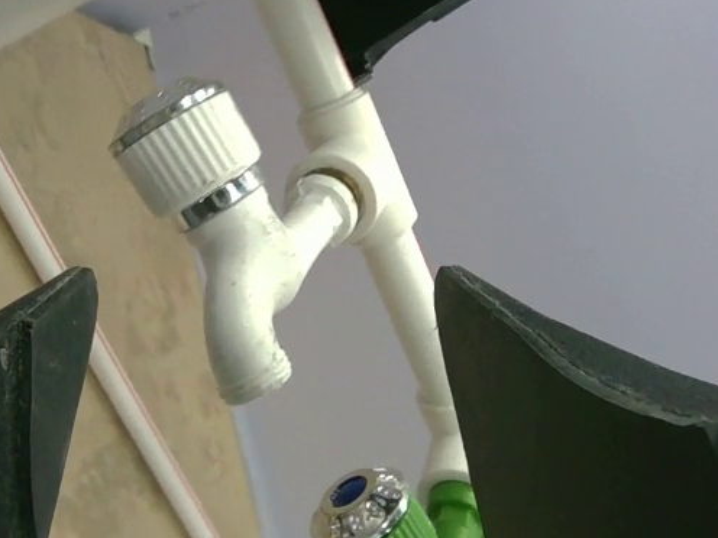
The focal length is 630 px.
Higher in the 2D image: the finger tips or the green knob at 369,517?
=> The finger tips.
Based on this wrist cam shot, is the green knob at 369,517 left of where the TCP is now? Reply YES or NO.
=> NO.
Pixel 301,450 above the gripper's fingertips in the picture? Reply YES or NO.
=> NO.
